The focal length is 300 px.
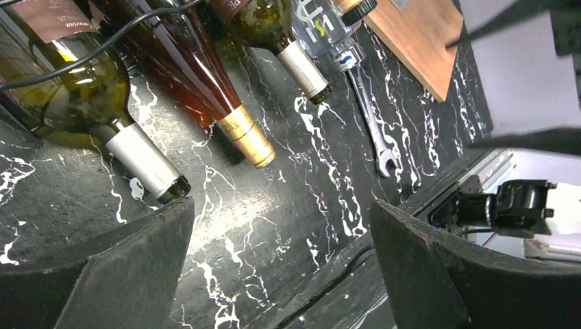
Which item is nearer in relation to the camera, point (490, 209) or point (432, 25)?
point (490, 209)

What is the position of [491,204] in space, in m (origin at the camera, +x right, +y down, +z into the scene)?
(0.358, 0.065, 0.509)

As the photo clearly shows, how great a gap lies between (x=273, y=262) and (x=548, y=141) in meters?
0.280

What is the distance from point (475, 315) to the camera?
6.6cm

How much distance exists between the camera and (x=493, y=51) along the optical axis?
2.198ft

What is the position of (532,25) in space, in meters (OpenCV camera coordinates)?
(0.511, -0.293, 0.604)

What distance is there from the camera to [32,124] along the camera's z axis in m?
0.212

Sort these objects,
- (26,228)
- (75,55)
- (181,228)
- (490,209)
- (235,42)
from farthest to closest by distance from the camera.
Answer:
(490,209) > (235,42) > (26,228) > (75,55) > (181,228)

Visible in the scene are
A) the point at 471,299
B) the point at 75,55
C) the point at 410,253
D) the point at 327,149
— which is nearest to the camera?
the point at 471,299

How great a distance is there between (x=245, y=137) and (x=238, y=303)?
180 millimetres

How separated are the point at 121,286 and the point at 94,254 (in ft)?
0.047

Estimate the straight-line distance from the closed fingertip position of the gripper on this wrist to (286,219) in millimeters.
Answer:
218

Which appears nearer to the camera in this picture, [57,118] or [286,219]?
[57,118]

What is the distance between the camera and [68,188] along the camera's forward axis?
0.810 ft

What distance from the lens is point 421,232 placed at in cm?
9.5

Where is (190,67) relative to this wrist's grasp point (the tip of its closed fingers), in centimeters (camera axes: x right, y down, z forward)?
(-8.0, -10.5, 10.8)

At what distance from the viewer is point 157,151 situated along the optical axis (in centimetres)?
23.5

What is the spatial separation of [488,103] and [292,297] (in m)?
0.662

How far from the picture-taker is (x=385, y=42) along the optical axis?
0.490 meters

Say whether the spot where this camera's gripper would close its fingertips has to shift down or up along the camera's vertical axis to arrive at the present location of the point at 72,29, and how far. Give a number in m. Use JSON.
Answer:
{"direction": "up", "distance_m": 0.108}

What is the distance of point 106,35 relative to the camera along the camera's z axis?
27.1 cm

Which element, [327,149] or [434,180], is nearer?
[327,149]

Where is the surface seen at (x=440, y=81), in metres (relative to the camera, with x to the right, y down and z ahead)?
(0.297, -0.164, 0.561)

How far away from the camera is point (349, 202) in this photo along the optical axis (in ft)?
1.387

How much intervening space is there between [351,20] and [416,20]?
1.271 feet

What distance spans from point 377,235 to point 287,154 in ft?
0.797

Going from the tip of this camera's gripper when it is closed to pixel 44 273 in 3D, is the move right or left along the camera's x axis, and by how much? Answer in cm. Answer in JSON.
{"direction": "left", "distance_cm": 4.5}
